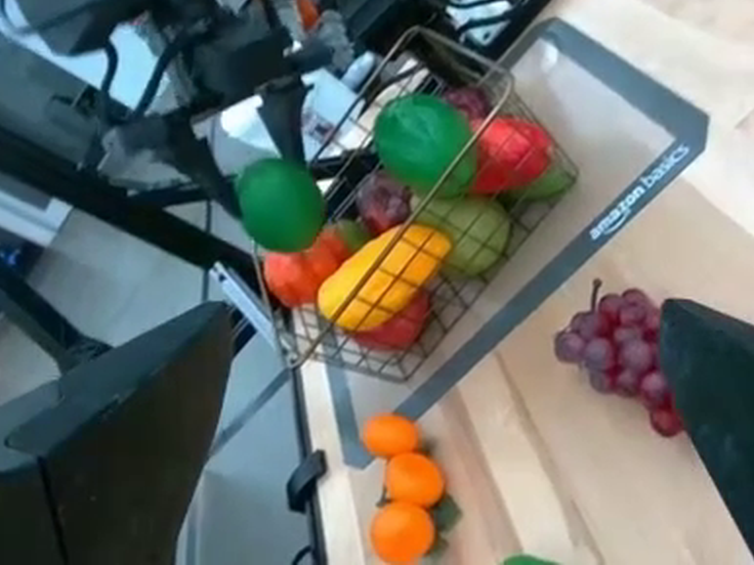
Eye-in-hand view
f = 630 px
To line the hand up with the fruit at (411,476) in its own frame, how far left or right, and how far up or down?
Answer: 0.4 in to the right and 11.1 in down
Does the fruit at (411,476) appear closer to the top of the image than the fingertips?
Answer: no
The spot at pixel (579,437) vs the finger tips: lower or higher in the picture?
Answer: lower
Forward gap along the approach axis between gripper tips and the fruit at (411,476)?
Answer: 10.5 in
